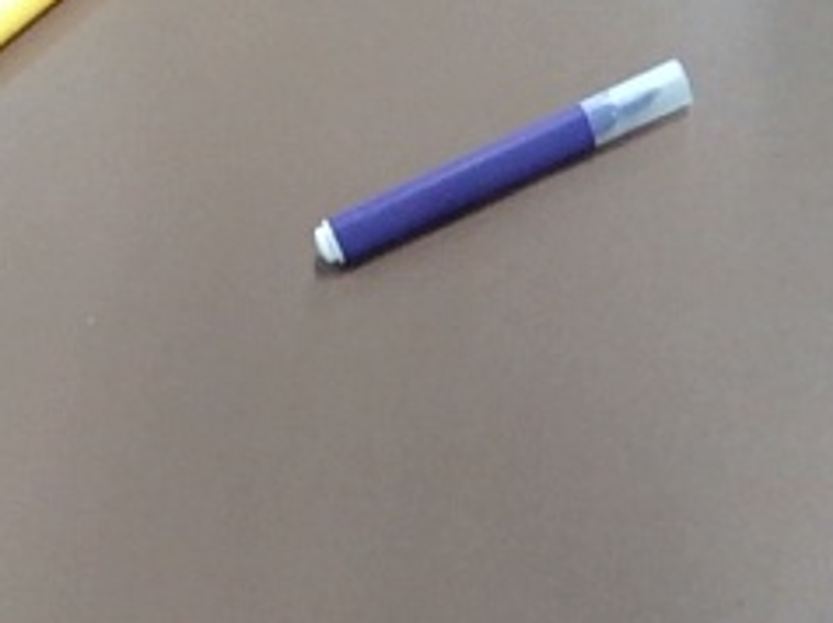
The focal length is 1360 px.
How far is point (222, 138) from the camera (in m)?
0.50
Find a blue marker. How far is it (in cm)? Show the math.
Position in the image: (544, 148)
Endpoints: (321, 251), (689, 80)
Apparent span = sqrt((689 - 321)**2 + (251 - 80)**2) = 406 px
Actual span ~ 13.3 cm
Distance = focal length * actual span / apparent span = 1360 * 13.3 / 406 = 44.6 cm
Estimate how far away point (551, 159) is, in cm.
44.2
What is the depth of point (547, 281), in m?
0.42
